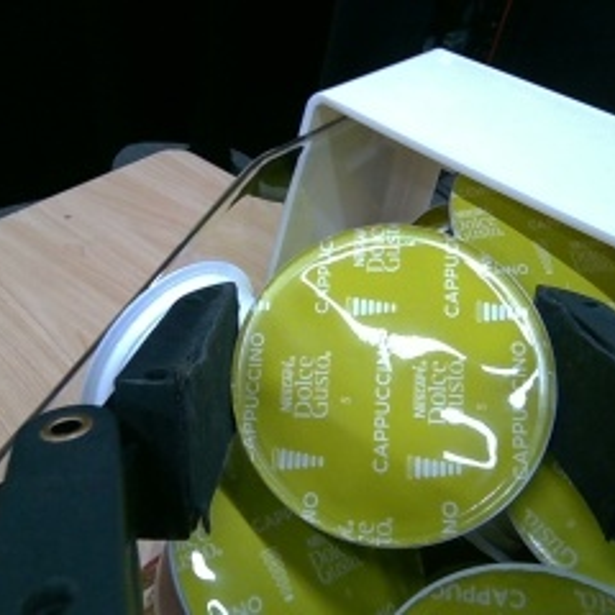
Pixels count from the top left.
How wide is the yellow-lidded cappuccino capsule at x=393, y=377, for grasping purposes? Tell me briefly.
Somewhere near 4.8 centimetres.
